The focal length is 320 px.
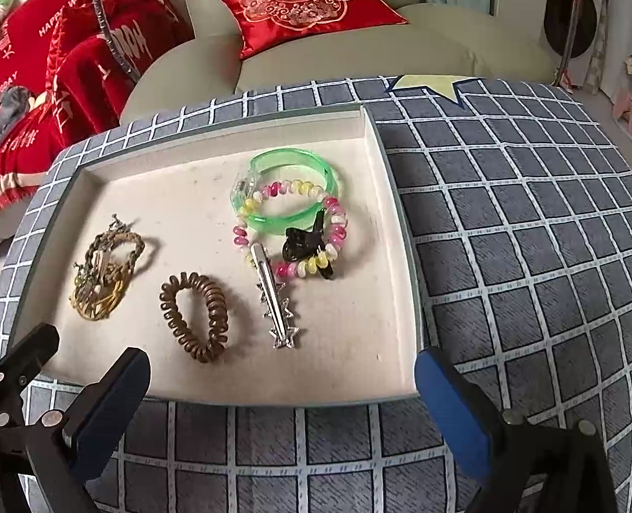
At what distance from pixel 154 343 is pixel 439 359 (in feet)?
0.558

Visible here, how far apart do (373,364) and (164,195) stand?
0.706 ft

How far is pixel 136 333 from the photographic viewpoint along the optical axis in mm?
185

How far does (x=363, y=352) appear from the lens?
0.552 ft

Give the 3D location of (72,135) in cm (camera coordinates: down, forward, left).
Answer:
(-33.4, 61.3, 64.3)

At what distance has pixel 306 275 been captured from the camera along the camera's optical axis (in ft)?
0.639

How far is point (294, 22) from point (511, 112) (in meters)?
0.569

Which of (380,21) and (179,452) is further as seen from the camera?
(380,21)

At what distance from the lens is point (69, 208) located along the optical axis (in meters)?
0.238

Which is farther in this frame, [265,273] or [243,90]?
[243,90]

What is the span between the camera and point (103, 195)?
266mm

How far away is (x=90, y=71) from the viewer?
0.535 m

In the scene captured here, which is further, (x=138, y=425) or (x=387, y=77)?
(x=387, y=77)

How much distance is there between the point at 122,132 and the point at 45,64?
1251 millimetres

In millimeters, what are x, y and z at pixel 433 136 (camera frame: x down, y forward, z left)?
(-106, 254, -107)

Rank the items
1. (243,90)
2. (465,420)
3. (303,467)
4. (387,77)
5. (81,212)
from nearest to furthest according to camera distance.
(465,420) < (303,467) < (81,212) < (387,77) < (243,90)

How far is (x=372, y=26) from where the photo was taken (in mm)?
588

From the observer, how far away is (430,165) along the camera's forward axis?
23.6cm

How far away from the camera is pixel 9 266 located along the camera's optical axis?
0.236 meters

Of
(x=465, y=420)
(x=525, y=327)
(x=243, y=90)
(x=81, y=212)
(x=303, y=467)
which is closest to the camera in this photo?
(x=465, y=420)

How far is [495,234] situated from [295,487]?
20.3 cm

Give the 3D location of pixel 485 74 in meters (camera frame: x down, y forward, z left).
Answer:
(-0.360, 0.487, -0.350)

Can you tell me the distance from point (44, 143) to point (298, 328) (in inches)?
39.85
